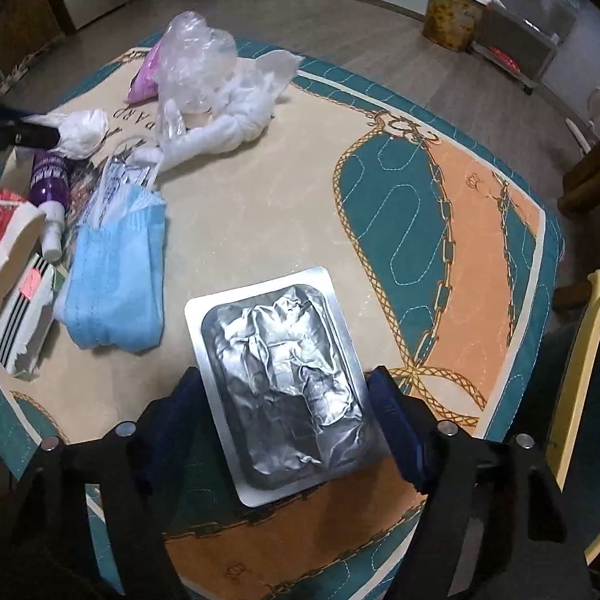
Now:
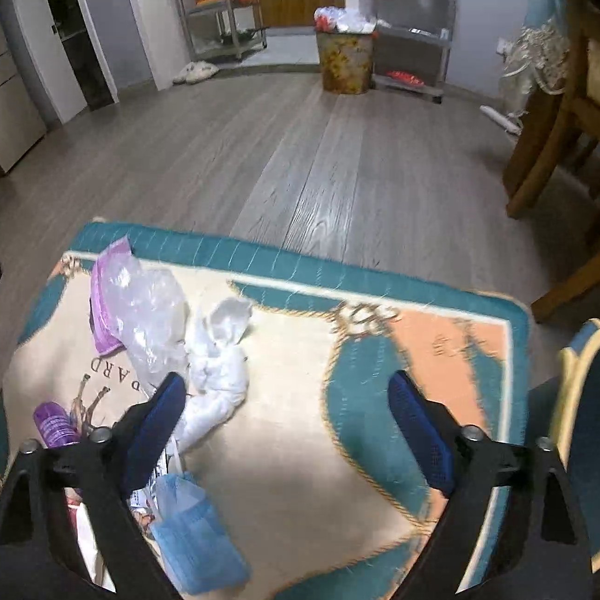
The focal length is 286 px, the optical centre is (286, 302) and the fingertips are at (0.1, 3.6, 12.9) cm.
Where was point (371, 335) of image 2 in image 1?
[406, 141]
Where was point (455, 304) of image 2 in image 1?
[495, 164]
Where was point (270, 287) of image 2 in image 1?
[319, 81]
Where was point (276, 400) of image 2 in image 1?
[289, 151]
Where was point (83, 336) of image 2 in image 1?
[117, 96]
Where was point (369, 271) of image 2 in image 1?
[418, 106]
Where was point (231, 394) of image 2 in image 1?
[246, 119]
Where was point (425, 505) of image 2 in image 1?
[427, 340]
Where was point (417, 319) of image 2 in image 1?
[456, 152]
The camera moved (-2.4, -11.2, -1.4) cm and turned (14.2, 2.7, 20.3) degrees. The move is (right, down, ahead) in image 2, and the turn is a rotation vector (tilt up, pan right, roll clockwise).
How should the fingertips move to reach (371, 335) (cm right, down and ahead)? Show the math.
Match in image 1: (406, 141)
Lens distortion: too large to triangulate
Depth ~ 20.1 cm
Right of the camera ~ 6.2 cm
Down from the camera ~ 2.4 cm
Offset = (right, down, depth) - fingertips = (6.2, 2.4, 20.1) - (0.1, 3.6, 12.9) = (6.1, -1.2, 7.2) cm
Between the fingers? no
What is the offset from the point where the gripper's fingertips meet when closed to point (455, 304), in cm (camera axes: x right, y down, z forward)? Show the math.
Match in image 1: (495, 164)
Lens distortion: too large to triangulate
Depth ~ 20.3 cm
Right of the camera ~ 13.7 cm
Down from the camera ~ 0.2 cm
Offset = (right, down, depth) - fingertips = (13.7, 0.2, 20.3) - (0.1, 3.6, 12.9) = (13.6, -3.4, 7.4) cm
Between the fingers? no
